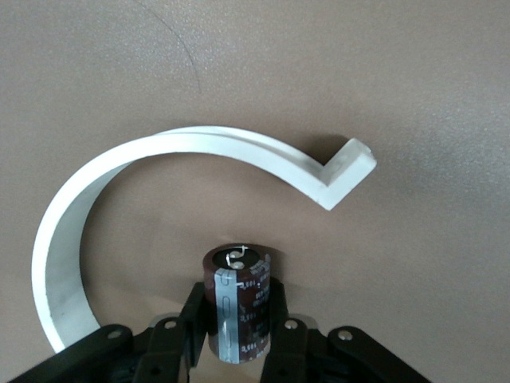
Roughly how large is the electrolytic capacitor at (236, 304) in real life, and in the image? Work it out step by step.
Physical span ≈ 5.2 cm
Edge pixels: (236, 245), (236, 363)
Span in the image = 363 - 245 = 118 px
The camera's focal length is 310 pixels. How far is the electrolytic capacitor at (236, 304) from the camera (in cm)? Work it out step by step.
Distance from the camera = focal length × physical span / span in the image = 310 × 5.2 / 118 = 13.7 cm
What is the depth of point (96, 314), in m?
0.174
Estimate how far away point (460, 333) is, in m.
0.159
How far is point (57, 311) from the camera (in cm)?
15.0
